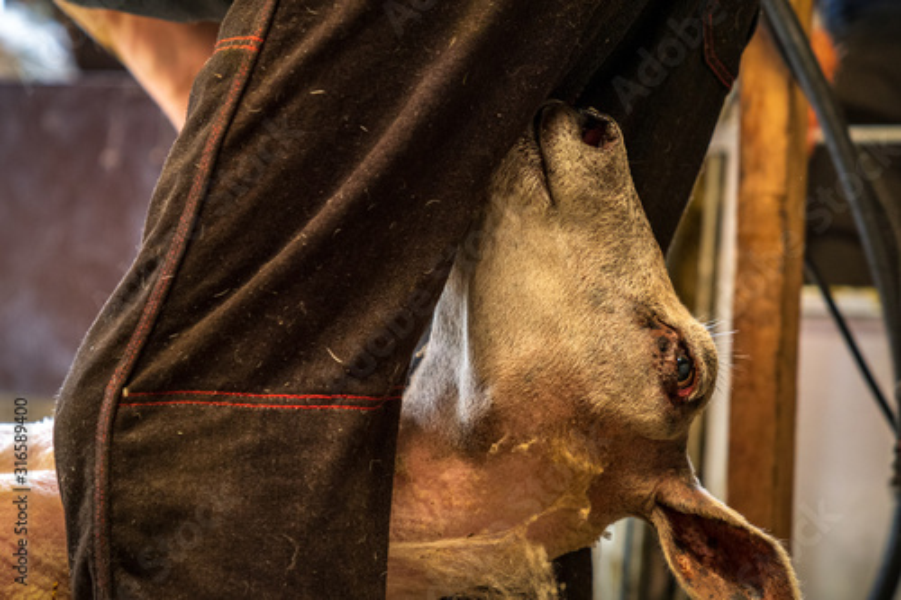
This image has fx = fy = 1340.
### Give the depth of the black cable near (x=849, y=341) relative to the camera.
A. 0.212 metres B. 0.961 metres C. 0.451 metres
B

